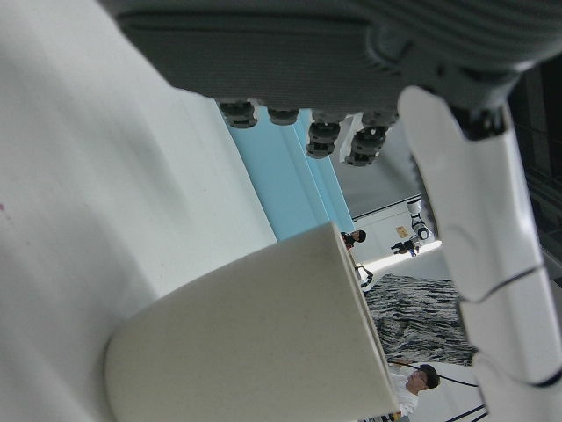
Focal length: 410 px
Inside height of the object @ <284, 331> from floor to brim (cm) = 9.9
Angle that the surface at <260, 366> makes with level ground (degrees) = 86
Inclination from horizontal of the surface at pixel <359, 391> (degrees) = 87
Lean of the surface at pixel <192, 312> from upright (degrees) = 6
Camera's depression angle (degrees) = 8
